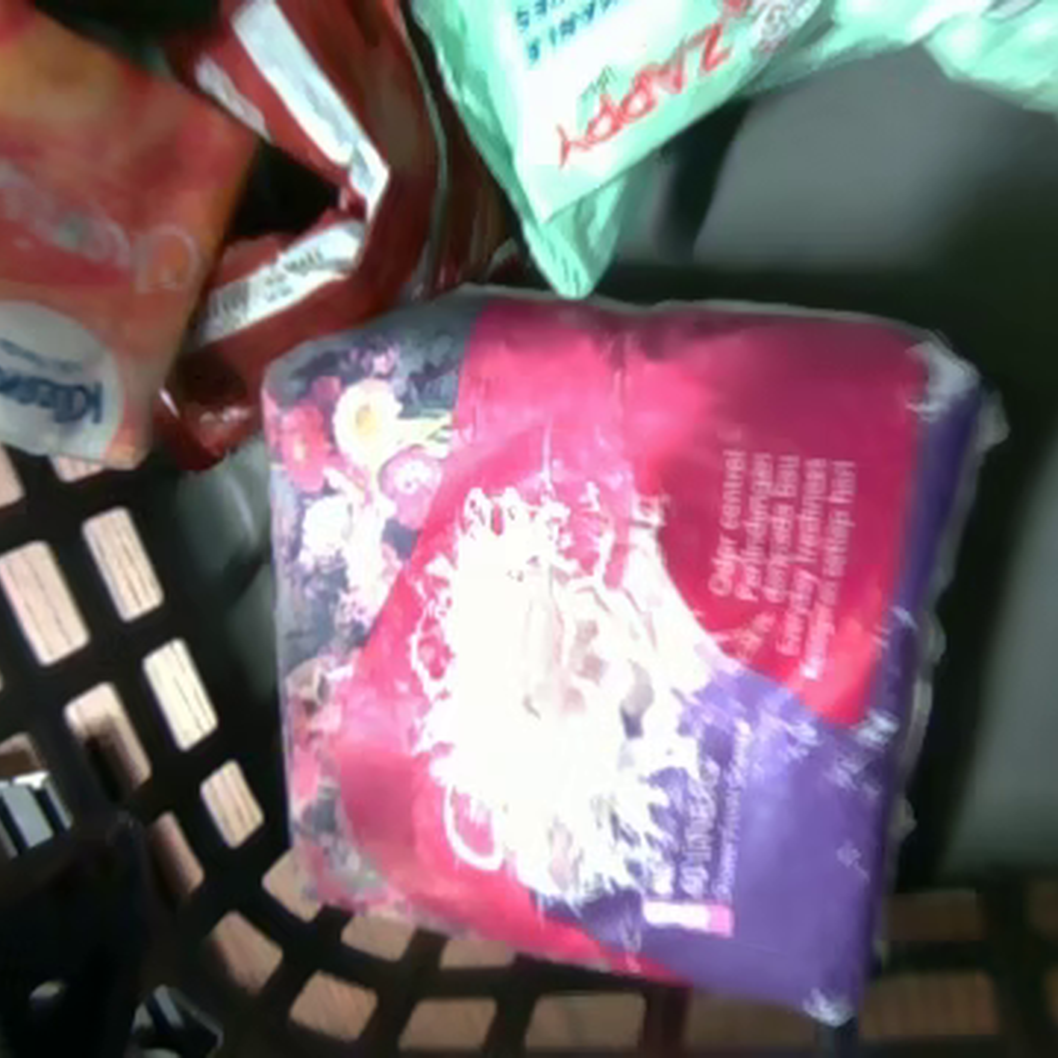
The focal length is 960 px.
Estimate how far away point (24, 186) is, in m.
0.166
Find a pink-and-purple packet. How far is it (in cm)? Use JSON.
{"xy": [621, 501], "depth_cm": 15.4}
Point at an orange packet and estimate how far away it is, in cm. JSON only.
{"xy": [42, 239], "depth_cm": 16.9}
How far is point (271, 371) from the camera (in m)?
0.182
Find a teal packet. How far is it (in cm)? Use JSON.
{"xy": [583, 77], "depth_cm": 15.2}
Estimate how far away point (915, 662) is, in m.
0.156
